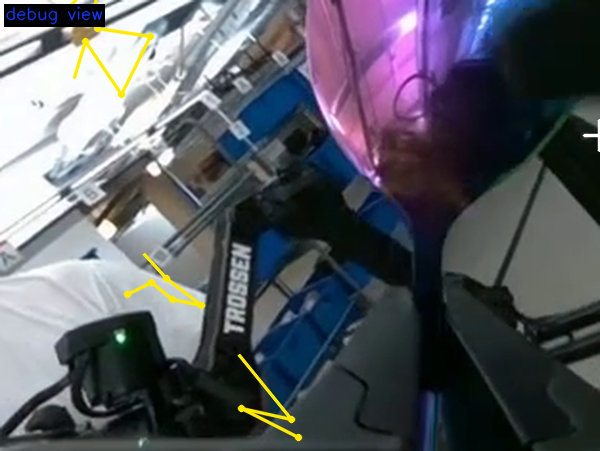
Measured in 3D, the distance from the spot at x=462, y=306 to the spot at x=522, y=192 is 4.3 m.
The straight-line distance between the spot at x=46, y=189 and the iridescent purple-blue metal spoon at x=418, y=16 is 4.7 m.
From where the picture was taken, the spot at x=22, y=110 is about 4.3 m away.
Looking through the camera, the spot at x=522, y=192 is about 4.1 m away.
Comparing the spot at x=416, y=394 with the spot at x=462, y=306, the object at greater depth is the spot at x=462, y=306.
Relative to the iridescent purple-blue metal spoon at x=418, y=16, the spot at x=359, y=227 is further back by 0.6 m.
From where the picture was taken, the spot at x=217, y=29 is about 4.8 m away.
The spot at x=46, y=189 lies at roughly 4.5 m from the camera.
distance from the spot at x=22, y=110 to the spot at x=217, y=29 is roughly 1.5 m
